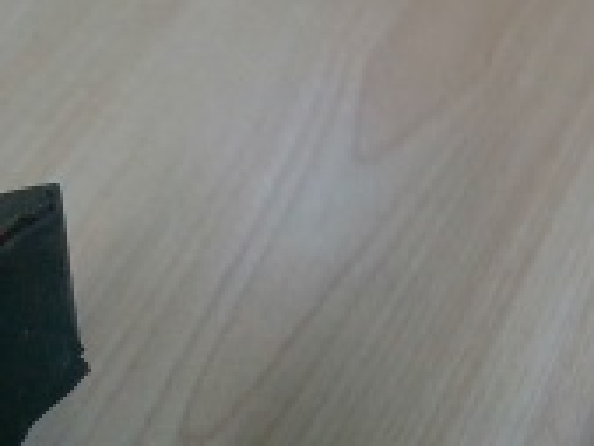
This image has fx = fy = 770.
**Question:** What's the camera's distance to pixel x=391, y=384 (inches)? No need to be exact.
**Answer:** Roughly 5 inches from the viewpoint.

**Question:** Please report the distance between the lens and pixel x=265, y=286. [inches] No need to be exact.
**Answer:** Looks like 5 inches.

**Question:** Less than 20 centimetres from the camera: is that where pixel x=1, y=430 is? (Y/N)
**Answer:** Y

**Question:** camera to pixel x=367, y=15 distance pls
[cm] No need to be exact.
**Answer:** It's 16 centimetres away.

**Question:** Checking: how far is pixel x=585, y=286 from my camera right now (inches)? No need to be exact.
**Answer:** The camera is 5 inches from pixel x=585, y=286.

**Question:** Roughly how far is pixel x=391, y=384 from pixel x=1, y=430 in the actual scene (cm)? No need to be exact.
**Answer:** Straight line: 6 centimetres.

